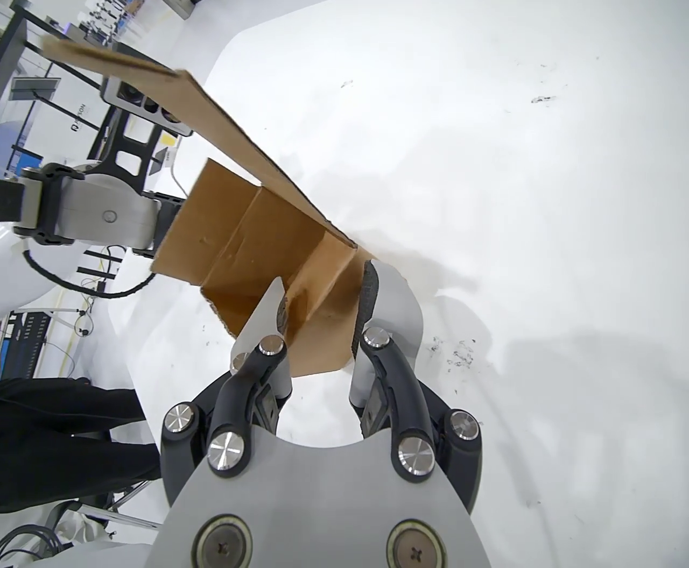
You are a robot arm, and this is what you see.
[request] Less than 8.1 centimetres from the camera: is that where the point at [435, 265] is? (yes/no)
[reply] No.
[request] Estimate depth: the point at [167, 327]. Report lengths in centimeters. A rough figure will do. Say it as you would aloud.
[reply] Thirty-six centimetres.
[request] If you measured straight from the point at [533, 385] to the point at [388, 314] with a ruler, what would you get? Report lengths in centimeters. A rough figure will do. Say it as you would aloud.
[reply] Ten centimetres.
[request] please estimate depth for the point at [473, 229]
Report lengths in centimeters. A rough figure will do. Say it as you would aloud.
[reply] Sixteen centimetres.
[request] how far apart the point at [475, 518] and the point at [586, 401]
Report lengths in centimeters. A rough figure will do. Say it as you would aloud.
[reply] Eight centimetres.
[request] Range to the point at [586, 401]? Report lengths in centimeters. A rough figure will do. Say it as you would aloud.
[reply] Eleven centimetres.
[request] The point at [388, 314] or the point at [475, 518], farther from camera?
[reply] The point at [475, 518].
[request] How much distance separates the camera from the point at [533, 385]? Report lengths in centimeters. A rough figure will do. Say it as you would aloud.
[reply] Twelve centimetres.
